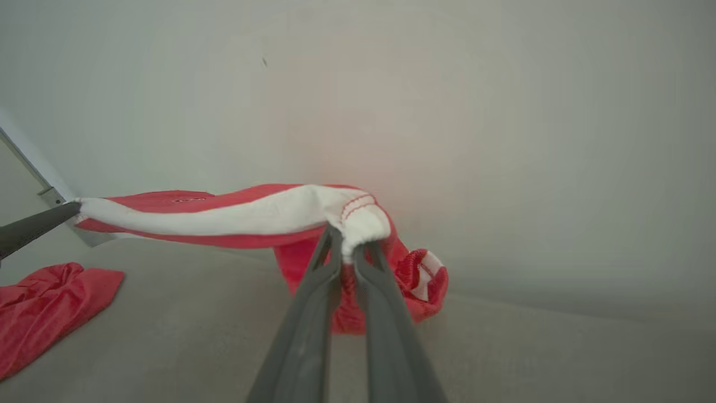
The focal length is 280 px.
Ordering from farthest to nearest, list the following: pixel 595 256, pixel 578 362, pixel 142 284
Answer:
pixel 142 284, pixel 595 256, pixel 578 362

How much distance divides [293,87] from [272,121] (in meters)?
0.069

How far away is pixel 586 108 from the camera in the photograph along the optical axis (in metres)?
0.241

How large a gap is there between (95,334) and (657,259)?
65.0 centimetres

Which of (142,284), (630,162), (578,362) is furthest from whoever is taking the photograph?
(142,284)

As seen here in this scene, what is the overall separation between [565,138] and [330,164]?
27.5cm

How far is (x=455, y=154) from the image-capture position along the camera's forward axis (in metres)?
0.316

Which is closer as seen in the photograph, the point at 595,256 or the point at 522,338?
the point at 522,338

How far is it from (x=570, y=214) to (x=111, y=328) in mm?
547

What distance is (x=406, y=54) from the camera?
10.81 inches

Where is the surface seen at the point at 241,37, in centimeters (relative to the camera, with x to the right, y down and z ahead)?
(-14.4, -20.4, 33.9)

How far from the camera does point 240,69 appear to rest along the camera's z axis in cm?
36.5

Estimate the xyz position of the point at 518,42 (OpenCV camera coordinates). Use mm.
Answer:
(143, -138, 234)

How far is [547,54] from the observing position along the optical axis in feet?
0.758

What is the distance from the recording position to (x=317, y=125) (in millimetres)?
365

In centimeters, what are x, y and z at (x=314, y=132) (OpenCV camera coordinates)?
(-5.6, -9.2, 37.5)

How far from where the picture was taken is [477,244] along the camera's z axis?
1.240 ft

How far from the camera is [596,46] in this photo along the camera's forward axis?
215 millimetres

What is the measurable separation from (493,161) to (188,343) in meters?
0.380

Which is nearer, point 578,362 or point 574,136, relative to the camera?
point 578,362

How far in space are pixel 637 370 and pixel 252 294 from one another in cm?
37.5

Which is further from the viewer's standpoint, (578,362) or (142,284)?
(142,284)

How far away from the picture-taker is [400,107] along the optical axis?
30.9 centimetres
